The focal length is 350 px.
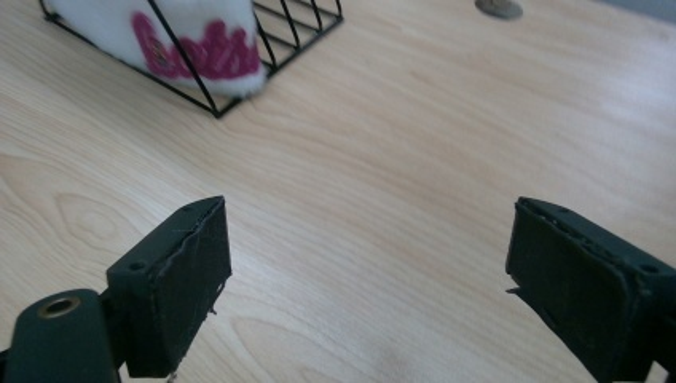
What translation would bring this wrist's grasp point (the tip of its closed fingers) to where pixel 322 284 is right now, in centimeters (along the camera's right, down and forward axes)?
(-1.6, 4.1, 6.3)

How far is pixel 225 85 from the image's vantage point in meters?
0.233

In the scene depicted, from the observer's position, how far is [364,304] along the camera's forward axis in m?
0.171

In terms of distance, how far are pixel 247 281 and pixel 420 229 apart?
3.87 inches

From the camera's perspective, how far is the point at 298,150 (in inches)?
8.86

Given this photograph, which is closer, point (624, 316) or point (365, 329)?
point (624, 316)

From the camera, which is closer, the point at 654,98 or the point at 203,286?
the point at 203,286

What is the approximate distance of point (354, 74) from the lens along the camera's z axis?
0.274 m

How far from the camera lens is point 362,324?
0.543 feet

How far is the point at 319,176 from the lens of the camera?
0.214 m

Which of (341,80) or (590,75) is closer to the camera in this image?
(341,80)

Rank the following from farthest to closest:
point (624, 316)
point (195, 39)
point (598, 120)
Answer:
point (598, 120), point (195, 39), point (624, 316)

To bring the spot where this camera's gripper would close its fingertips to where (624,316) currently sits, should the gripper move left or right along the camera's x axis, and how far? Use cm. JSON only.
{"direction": "right", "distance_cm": 4.2}

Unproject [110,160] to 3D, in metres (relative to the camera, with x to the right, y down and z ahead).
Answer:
(-0.138, -0.019, 0.209)

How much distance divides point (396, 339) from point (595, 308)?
110 mm

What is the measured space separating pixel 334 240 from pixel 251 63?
0.431ft

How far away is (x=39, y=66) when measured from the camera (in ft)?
0.832

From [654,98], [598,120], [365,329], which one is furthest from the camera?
[654,98]

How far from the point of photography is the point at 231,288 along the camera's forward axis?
170mm

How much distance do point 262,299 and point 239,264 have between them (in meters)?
0.022

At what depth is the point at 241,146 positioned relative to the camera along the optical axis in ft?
0.734

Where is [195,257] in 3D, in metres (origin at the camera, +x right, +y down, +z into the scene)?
(-0.031, 0.015, 0.076)

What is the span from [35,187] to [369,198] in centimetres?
19.0

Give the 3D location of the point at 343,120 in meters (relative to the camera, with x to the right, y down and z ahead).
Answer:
(0.004, -0.050, 0.244)

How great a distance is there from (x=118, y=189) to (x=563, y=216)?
214mm

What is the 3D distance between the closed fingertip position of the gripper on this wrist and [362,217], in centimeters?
8.8

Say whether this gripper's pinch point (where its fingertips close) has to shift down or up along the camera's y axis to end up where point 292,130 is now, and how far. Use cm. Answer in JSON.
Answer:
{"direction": "up", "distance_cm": 4.8}
